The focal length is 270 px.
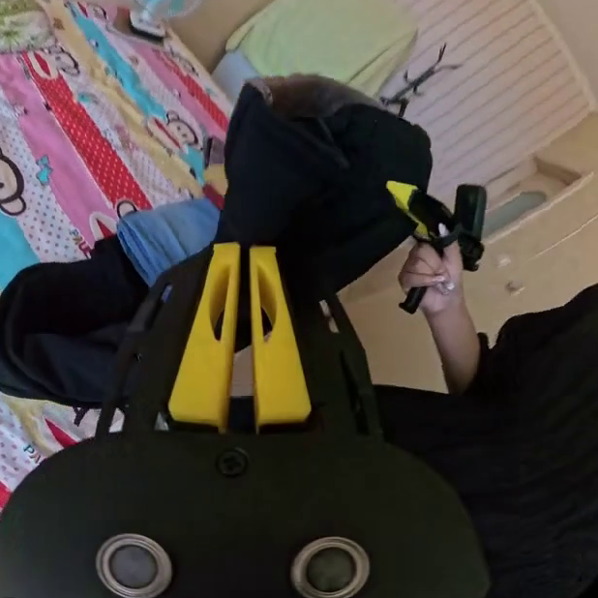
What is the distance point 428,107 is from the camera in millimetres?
1603

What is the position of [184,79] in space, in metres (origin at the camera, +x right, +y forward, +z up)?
(-0.426, 0.777, 0.861)

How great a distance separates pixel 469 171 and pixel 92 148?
2.423 m

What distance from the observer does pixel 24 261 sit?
0.309m

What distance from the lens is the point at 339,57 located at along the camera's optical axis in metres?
1.341

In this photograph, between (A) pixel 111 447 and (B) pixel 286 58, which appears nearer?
(A) pixel 111 447

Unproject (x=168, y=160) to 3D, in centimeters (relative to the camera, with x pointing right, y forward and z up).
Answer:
(-35.4, 62.6, 38.1)

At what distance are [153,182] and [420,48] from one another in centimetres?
204.7

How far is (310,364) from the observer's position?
79 millimetres

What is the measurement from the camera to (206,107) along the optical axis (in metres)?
0.827

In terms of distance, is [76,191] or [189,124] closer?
[76,191]

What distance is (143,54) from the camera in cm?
64.3

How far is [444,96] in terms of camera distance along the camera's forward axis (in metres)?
1.498

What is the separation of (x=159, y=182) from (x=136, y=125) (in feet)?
0.691

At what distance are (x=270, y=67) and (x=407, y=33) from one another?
993mm

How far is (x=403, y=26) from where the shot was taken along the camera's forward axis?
114.3cm

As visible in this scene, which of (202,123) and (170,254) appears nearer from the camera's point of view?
(170,254)

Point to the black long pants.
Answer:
(318, 173)
